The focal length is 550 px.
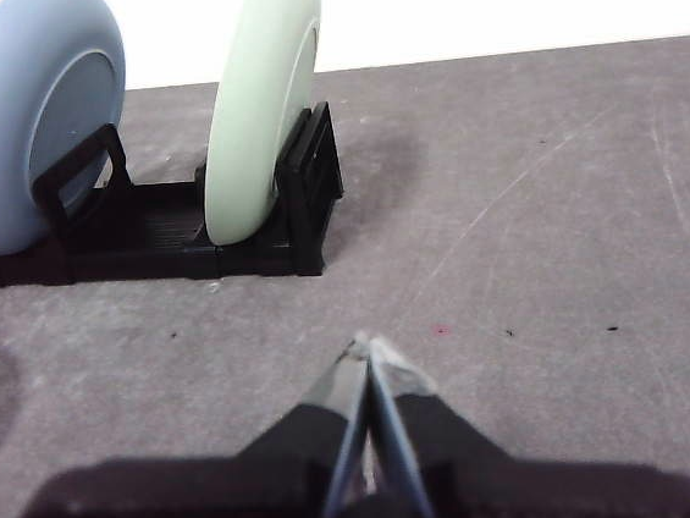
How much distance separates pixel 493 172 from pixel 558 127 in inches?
4.06

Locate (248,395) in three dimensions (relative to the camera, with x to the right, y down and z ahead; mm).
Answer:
(-50, 71, 291)

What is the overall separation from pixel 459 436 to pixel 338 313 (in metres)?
0.248

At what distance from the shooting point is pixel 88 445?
28.1 centimetres

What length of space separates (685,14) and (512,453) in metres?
0.654

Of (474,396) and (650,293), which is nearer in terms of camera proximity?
(474,396)

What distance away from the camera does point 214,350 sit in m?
0.323

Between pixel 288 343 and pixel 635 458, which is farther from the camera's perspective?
pixel 288 343

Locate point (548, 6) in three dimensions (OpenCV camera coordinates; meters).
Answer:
(0.251, -0.311, 0.664)

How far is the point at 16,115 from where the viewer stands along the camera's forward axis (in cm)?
32.2

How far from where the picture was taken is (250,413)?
0.919 feet

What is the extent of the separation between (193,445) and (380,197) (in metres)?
0.243

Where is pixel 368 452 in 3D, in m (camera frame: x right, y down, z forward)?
(0.006, 0.048, 0.137)

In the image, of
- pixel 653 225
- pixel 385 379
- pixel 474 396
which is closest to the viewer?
pixel 385 379

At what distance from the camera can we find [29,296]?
39.8 cm

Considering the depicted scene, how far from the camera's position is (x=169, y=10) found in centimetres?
73.2

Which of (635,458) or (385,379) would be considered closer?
(385,379)

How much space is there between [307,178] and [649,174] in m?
0.260

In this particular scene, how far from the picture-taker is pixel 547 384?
10.41 inches

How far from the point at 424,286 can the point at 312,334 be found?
0.249 feet

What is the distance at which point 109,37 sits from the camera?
1.301 ft

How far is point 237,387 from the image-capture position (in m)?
0.296

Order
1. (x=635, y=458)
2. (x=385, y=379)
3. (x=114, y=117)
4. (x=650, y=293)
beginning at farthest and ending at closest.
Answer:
(x=114, y=117) > (x=650, y=293) > (x=635, y=458) > (x=385, y=379)
